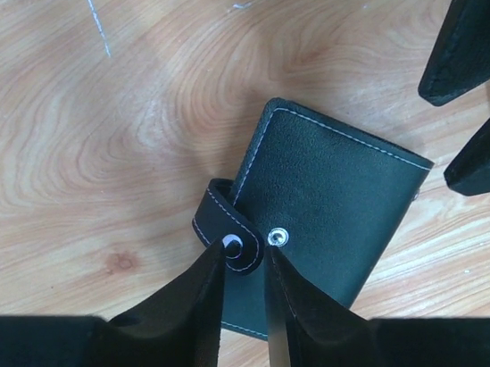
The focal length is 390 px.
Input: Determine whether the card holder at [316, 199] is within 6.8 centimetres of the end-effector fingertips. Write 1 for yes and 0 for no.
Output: 1
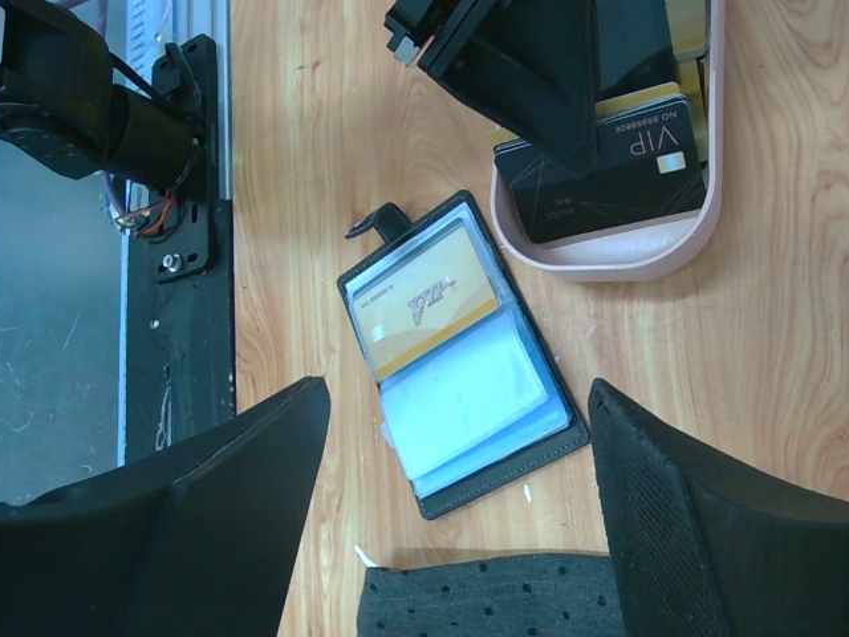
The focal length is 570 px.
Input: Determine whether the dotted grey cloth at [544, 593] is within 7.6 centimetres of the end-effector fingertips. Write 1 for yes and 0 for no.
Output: 0
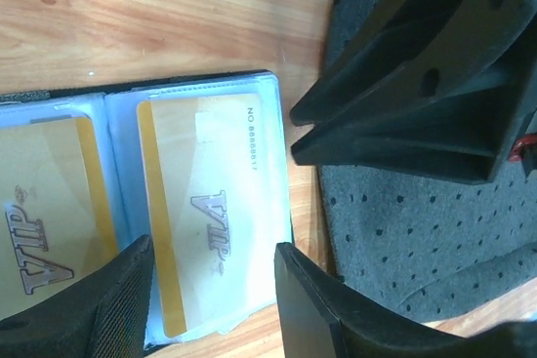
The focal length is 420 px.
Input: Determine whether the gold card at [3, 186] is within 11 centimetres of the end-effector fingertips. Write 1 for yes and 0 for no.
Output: 1
